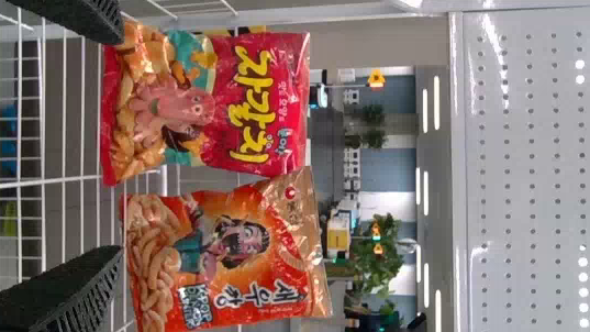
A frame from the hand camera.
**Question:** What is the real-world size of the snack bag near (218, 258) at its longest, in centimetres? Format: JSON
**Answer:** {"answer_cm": 20.8}

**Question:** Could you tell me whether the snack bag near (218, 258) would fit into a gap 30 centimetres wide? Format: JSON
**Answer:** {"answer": true}

